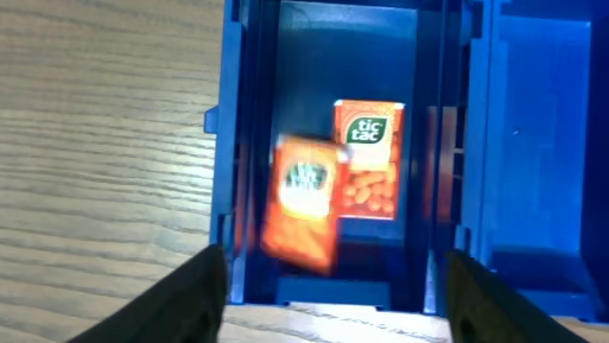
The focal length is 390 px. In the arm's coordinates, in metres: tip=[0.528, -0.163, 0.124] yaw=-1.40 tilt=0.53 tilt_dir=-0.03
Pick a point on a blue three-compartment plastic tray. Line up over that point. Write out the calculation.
Blue three-compartment plastic tray: at (532, 29)
Going straight down, the gripper lands at: (318, 214)
Gap right in the picture ≈ 0.122 m
Gap up in the picture ≈ 0.103 m
Picture right, in the arm's axes = (cos(yaw), sin(yaw)) = (cos(-1.40), sin(-1.40)) = (0.170, -0.985)
Picture up, in the arm's axes = (-sin(yaw), cos(yaw)) = (0.985, 0.170)
Move = gap right · picture right + gap up · picture up = 0.122 · (0.170, -0.985) + 0.103 · (0.985, 0.170) = (0.122, -0.103) m
New position = tip + move = (0.528, -0.163) + (0.122, -0.103) = (0.650, -0.266) m
Length of the move = √(0.122² + (-0.103)²) = 0.160 m
Lined up before moving (within 0.02 m)? 0.160 ≥ 0.02, so no
